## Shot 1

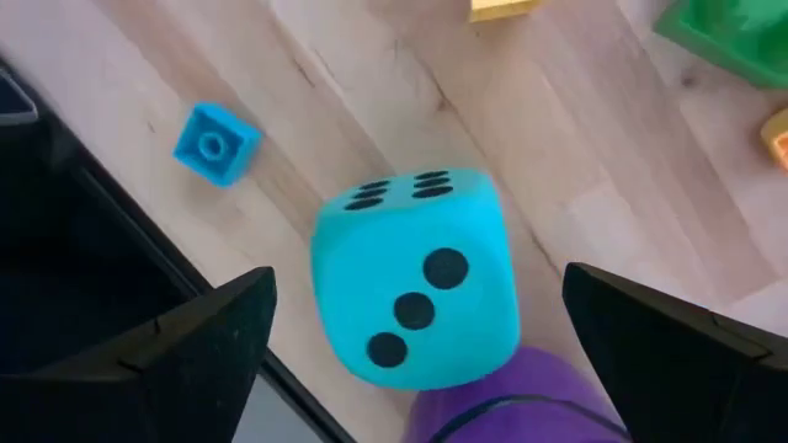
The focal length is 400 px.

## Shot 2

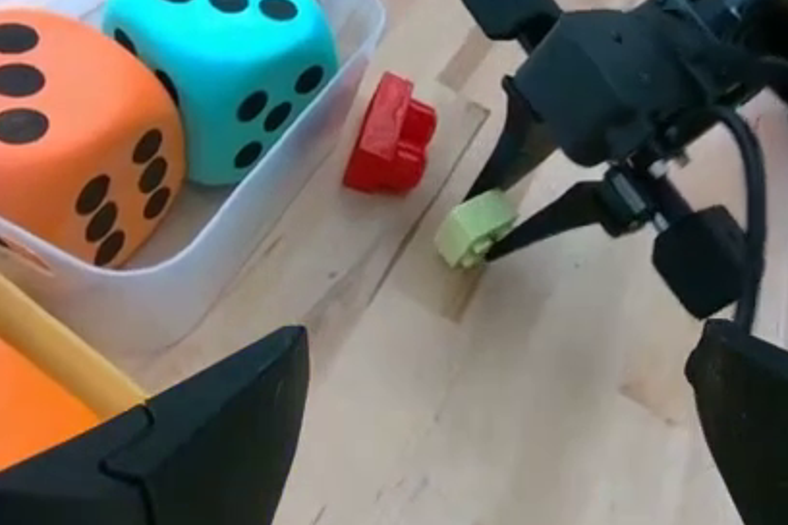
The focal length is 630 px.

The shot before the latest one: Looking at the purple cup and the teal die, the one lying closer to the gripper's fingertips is the teal die.
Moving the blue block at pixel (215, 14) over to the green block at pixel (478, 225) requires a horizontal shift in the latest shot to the right.
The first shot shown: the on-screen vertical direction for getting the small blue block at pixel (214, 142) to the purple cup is down
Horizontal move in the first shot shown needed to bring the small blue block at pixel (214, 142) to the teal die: right.
